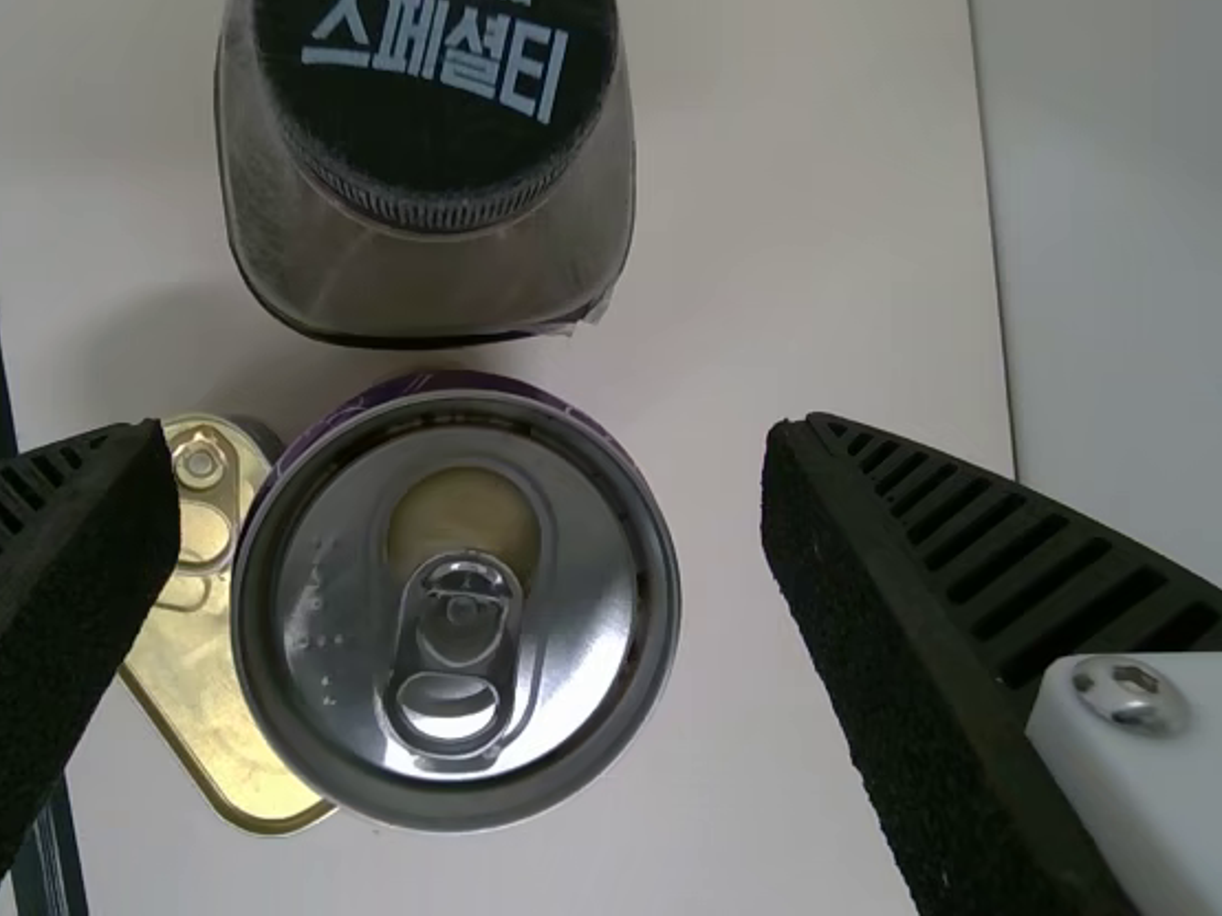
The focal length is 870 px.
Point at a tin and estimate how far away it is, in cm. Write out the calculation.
Position in the image: (221, 716)
Endpoints: (178, 418), (239, 827)
Apparent span = sqrt((239 - 178)**2 + (827 - 418)**2) = 414 px
True span ~ 9.9 cm
Distance = focal length * true span / apparent span = 870 * 9.9 / 414 = 20.8 cm
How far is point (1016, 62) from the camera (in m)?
0.26
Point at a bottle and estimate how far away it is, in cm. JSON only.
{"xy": [432, 104], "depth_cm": 9.0}
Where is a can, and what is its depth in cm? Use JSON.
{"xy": [454, 608], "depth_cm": 10.5}
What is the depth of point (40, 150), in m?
0.24
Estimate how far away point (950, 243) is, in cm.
27.6
